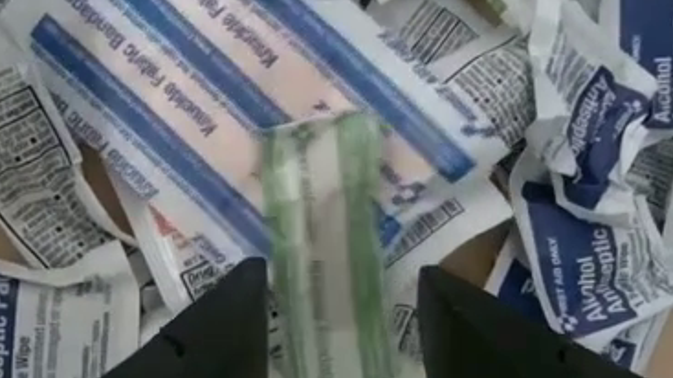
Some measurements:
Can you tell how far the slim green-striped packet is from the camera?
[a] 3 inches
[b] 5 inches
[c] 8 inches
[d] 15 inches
[b] 5 inches
